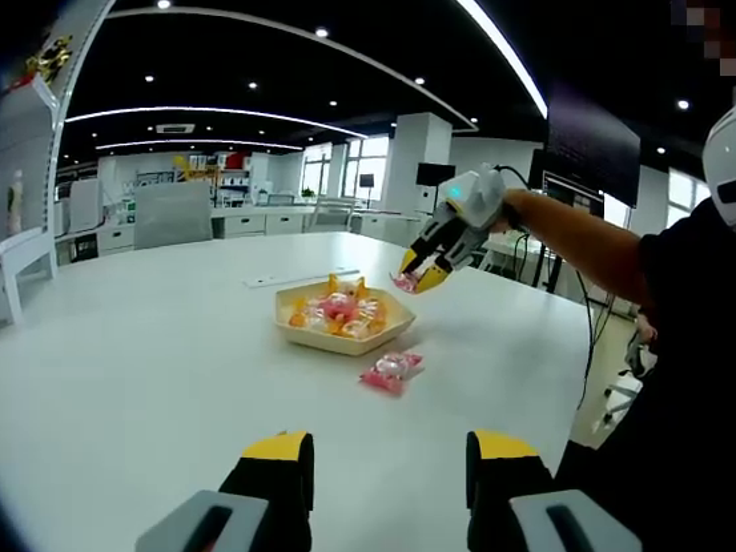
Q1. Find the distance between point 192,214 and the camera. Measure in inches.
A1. approx. 49.9 in

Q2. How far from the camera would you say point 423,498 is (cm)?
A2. approx. 15.2 cm

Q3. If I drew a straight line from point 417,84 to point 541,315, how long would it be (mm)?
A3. approx. 3726 mm

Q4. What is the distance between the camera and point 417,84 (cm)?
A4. approx. 311.0 cm

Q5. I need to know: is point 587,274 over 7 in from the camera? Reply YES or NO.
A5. YES

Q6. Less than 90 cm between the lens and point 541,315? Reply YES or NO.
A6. YES

